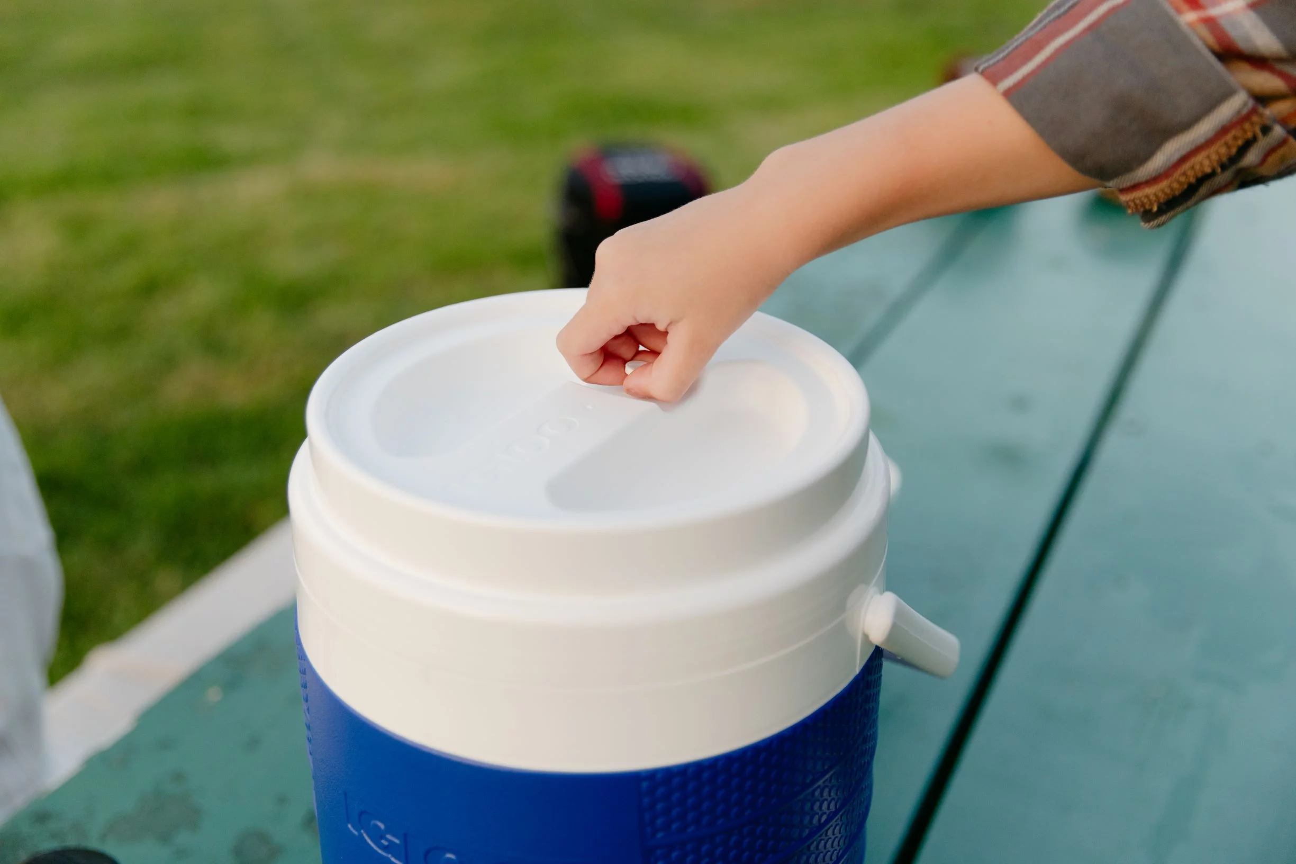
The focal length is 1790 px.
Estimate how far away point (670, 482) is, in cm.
66.5
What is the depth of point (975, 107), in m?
0.677
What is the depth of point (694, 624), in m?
0.603
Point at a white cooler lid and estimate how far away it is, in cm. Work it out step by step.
Pixel: (585, 539)
Edge pixels: (295, 528), (880, 554)
Apparent size = √((880 - 295)² + (554 - 528)²) = 586 px
Actual size ≈ 20.4 cm
Distance = focal length × actual size / apparent size = 1790 × 20.4 / 586 = 62.3 cm
